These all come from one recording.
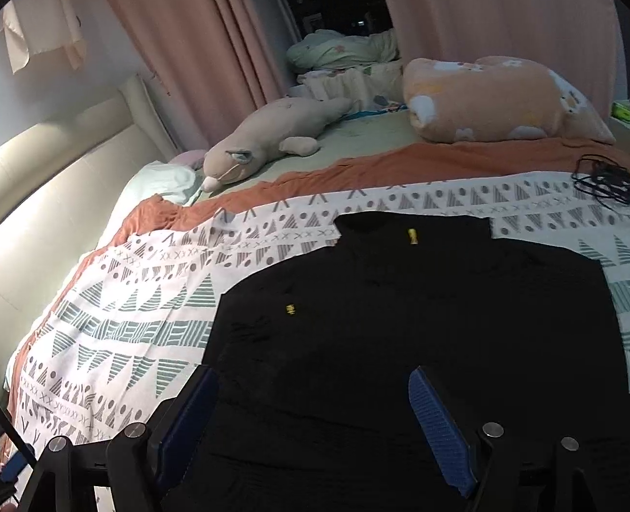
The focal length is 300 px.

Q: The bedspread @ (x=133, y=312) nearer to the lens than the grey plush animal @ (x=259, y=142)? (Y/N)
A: Y.
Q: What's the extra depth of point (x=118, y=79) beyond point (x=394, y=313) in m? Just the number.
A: 0.817
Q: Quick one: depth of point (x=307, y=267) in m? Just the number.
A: 0.441
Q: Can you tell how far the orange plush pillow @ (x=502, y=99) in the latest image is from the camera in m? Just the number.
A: 0.583
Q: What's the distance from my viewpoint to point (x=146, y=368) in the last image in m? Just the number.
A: 0.410
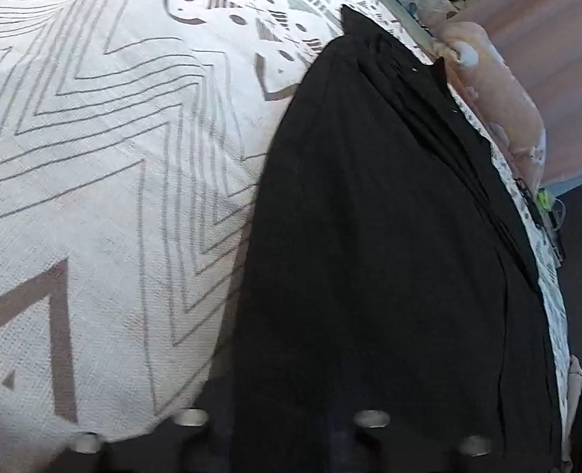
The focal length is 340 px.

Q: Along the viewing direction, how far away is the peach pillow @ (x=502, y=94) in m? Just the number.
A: 0.885
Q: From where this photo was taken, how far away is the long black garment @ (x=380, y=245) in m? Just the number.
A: 0.178
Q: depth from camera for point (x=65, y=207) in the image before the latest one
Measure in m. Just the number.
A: 0.824
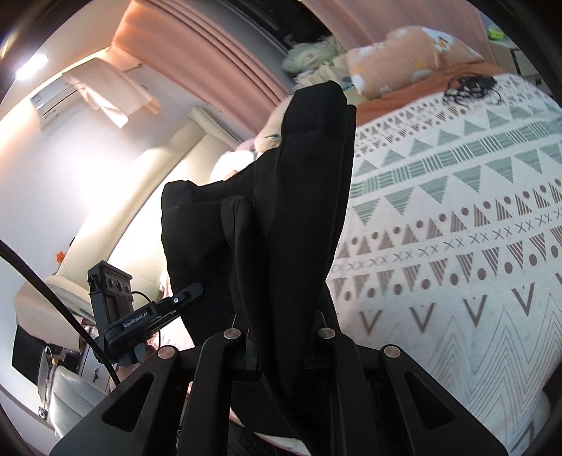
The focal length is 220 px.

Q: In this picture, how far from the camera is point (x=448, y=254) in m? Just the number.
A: 0.250
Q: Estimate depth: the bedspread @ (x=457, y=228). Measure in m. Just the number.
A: 0.257
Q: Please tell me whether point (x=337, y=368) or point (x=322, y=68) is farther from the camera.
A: point (x=322, y=68)
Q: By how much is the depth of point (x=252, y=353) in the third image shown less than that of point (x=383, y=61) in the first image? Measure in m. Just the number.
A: 1.120
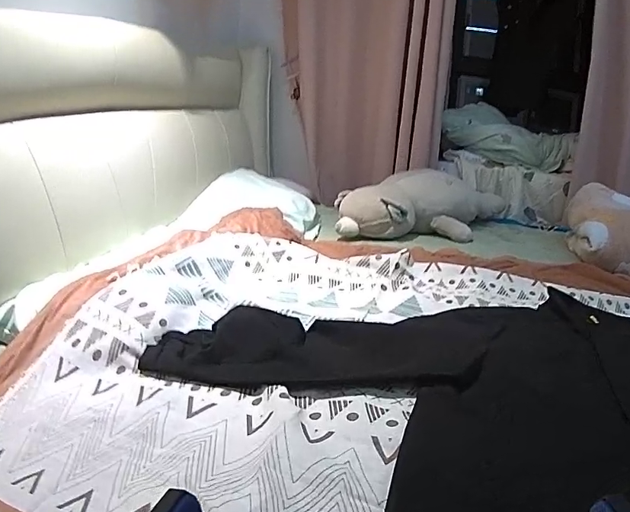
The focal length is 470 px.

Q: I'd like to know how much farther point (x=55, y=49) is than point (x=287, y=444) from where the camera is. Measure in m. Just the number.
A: 0.419
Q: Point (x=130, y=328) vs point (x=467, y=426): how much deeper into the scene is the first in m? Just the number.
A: 0.191
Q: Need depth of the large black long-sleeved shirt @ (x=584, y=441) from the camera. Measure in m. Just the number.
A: 0.413
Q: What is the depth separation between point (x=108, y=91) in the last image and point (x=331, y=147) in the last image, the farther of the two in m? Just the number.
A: 0.716
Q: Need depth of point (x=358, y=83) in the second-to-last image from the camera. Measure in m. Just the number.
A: 0.741
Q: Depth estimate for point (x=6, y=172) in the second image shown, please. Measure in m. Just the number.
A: 0.072
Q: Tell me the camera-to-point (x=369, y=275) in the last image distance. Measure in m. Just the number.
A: 0.938
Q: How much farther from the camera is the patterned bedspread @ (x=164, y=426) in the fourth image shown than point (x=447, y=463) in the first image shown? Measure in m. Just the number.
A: 0.405
